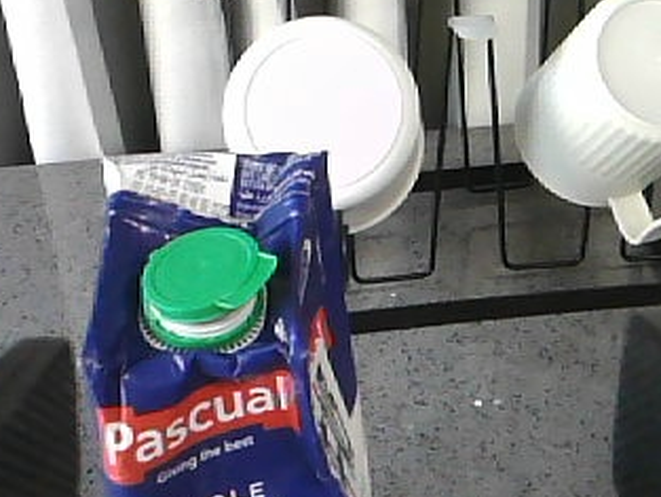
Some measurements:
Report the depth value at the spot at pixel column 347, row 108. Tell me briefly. Measured from the camera, the spot at pixel column 347, row 108 is 43.3 cm away.
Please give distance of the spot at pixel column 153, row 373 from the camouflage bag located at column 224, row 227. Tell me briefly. I can't spot any camouflage bag.
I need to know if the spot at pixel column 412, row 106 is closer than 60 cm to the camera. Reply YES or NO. YES.
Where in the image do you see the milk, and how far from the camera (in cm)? column 237, row 470, 27.0 cm
